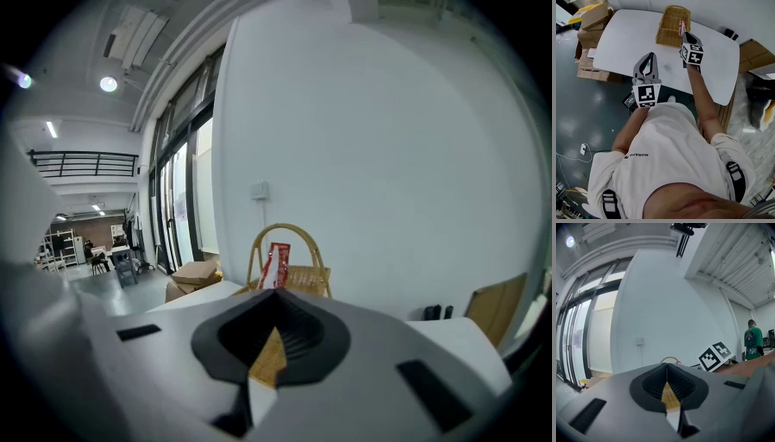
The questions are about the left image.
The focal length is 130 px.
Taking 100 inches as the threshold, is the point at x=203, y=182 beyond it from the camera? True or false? false
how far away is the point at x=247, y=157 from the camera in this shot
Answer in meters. 0.662
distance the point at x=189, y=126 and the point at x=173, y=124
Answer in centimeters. 166.7
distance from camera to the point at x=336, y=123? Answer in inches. 17.2
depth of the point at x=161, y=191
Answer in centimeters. 219.8
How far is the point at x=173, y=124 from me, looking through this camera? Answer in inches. 82.2
